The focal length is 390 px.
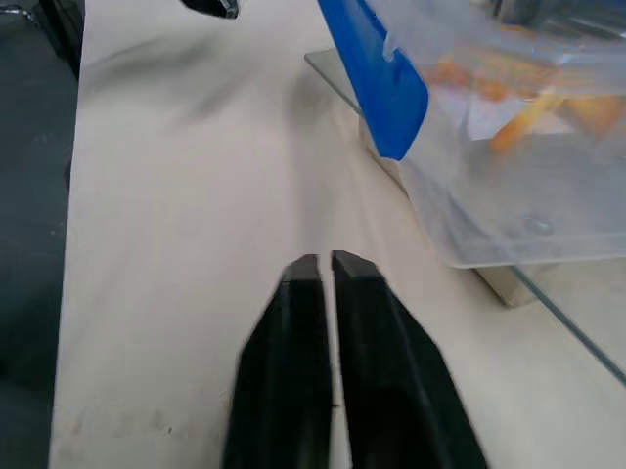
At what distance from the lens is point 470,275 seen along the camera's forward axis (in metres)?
0.161

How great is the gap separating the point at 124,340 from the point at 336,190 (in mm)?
125

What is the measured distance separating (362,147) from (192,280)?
0.130 m

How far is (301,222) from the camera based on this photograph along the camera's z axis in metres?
0.196

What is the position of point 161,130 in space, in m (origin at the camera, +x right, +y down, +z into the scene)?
(-0.095, -0.068, 0.252)

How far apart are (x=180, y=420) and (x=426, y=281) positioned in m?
0.106

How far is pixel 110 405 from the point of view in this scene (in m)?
0.131

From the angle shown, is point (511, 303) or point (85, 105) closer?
point (511, 303)

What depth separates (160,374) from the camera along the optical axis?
14.0cm

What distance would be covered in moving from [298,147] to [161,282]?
0.118m

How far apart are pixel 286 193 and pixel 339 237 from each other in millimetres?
43

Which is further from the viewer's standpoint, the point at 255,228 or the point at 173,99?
the point at 173,99

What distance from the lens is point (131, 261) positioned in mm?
177

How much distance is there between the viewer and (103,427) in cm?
12.6

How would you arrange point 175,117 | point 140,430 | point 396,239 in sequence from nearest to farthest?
point 140,430 → point 396,239 → point 175,117

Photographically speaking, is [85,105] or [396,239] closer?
[396,239]

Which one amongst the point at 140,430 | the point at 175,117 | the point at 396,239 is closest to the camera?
the point at 140,430

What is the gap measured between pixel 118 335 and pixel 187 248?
1.96 inches

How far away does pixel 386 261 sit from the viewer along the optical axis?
0.172m

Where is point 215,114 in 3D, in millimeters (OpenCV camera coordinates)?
(-63, -81, 263)

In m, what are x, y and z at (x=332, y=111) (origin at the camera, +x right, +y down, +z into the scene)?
(0.017, -0.083, 0.264)

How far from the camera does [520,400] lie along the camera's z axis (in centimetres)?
12.4

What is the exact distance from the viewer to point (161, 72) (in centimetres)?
30.7
